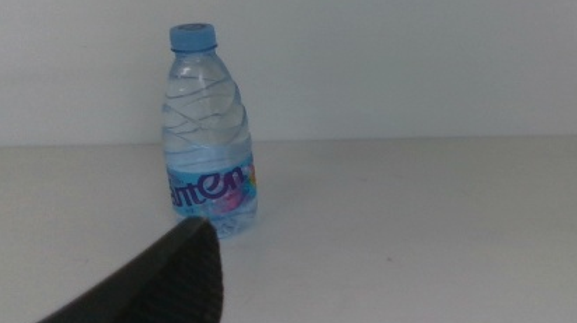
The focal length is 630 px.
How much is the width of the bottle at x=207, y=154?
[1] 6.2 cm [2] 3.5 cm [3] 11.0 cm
[1] 6.2 cm
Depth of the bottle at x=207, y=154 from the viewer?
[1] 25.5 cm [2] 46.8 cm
[2] 46.8 cm
